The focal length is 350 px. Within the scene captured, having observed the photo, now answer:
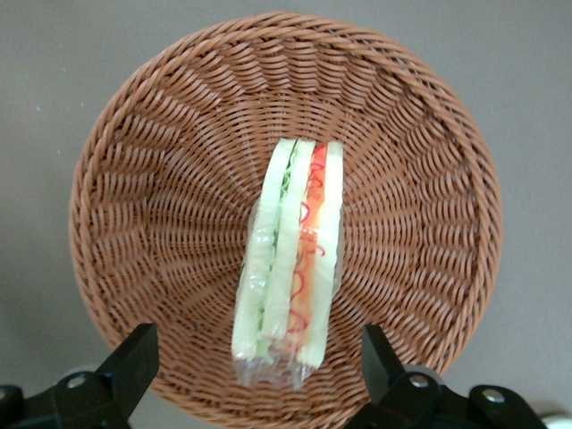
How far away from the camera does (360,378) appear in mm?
268

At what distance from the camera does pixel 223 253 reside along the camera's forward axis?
27.9 centimetres

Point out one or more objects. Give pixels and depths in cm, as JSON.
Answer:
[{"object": "basket", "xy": [161, 135], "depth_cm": 25.3}]

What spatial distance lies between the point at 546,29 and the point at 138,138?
312 millimetres

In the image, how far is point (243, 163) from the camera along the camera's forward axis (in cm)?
26.5

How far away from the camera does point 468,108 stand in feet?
0.89

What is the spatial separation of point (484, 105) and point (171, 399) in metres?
0.33

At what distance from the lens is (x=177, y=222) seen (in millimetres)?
277

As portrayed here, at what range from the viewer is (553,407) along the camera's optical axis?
0.31 metres

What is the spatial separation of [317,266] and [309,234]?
0.064ft

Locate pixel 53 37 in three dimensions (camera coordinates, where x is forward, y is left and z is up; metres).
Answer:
(0.269, 0.184, 0.142)

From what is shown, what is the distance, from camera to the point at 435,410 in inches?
3.75

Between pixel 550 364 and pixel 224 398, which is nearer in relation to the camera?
pixel 224 398

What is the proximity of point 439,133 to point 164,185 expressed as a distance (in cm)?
20.4

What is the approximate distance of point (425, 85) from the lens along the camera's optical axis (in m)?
0.22

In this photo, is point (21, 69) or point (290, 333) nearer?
point (290, 333)

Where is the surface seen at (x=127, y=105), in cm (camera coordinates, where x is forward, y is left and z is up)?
(22.0, 10.3, 7.3)

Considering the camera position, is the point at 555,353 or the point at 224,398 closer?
the point at 224,398
